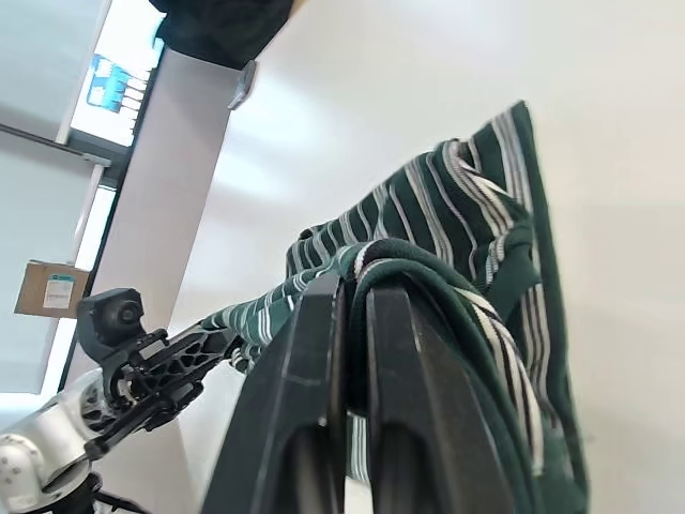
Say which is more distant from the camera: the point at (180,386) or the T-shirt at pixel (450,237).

the point at (180,386)

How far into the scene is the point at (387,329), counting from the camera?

about 67mm

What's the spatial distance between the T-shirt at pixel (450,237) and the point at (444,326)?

about 103mm

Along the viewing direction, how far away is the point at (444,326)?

about 82mm

